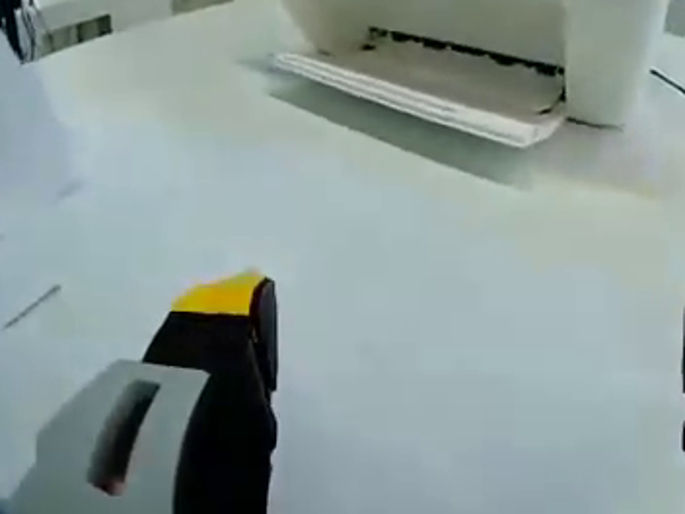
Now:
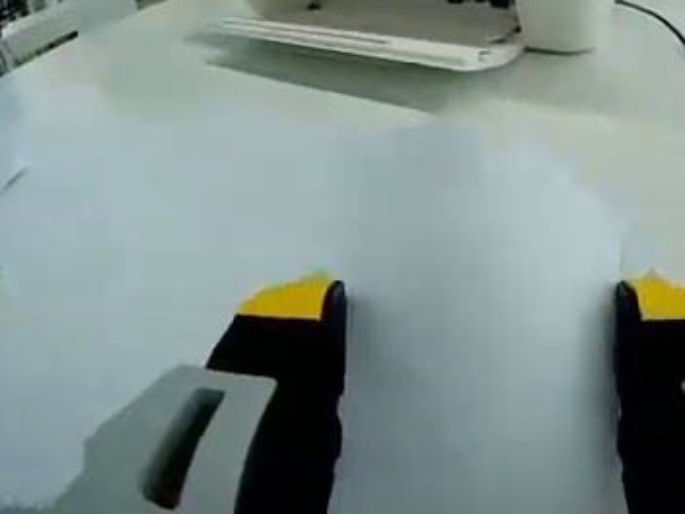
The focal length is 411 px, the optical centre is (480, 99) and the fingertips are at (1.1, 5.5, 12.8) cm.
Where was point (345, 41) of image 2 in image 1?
[406, 101]
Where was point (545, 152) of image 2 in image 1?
[582, 226]
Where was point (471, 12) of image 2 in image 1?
[520, 78]
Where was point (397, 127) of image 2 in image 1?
[456, 191]
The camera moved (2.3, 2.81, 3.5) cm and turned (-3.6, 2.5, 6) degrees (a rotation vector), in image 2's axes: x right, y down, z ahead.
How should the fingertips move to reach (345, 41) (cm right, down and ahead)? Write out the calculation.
Same point in image 1: (406, 101)
Lens distortion: too large to triangulate
Estimated depth ≈ 26.1 cm
Right of the camera ≈ -9.0 cm
Down from the camera ≈ -3.9 cm
Offset = (right, down, depth) − fingertips = (-9.0, -3.9, 26.1) − (1.1, 5.5, 12.8) = (-10.1, -9.4, 13.3) cm
Is that point where the fingertips would close? no
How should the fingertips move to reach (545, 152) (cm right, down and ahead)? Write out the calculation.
Same point in image 1: (582, 226)
Lens distortion: too large to triangulate
Estimated depth ≈ 19.5 cm
Right of the camera = (x − centre x) × depth ÷ focal length = (545 − 480) × 19.5 ÷ 411 = 3.1 cm
Down from the camera = (y − centre y) × depth ÷ focal length = (152 − 99) × 19.5 ÷ 411 = 2.5 cm
Offset = (right, down, depth) − fingertips = (3.1, 2.5, 19.5) − (1.1, 5.5, 12.8) = (2.0, -3.0, 6.7) cm
Is that point where the fingertips would close? no
